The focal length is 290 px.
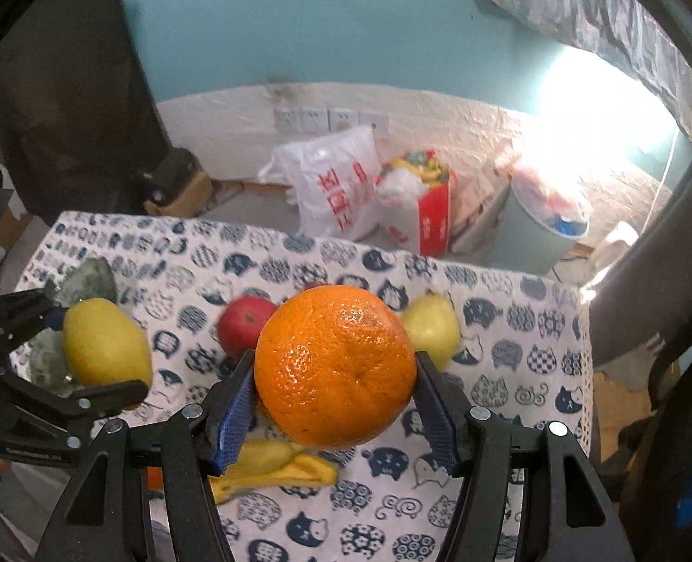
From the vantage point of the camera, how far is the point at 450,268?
1.047ft

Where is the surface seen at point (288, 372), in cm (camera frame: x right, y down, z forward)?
(-1.8, 2.9, 8.7)

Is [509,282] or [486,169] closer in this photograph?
[509,282]

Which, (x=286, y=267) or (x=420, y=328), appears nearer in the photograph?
(x=420, y=328)

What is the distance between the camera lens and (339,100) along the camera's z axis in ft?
2.15

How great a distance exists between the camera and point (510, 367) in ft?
0.90

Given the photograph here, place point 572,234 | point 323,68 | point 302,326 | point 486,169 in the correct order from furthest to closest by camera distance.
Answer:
point 486,169
point 323,68
point 572,234
point 302,326

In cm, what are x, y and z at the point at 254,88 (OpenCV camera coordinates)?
(-26.3, -56.6, 66.5)

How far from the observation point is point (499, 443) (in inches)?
2.26

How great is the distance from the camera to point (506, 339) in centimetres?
28.4

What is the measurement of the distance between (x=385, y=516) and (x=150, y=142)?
1.21m

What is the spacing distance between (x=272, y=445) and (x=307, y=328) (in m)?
0.17

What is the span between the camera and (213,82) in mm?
653

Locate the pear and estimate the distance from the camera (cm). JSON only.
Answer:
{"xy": [106, 342], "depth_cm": 12.0}

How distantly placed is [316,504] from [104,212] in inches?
40.63

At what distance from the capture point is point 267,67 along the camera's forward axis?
0.60m

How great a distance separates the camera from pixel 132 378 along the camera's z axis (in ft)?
0.42

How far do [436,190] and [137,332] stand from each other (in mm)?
612
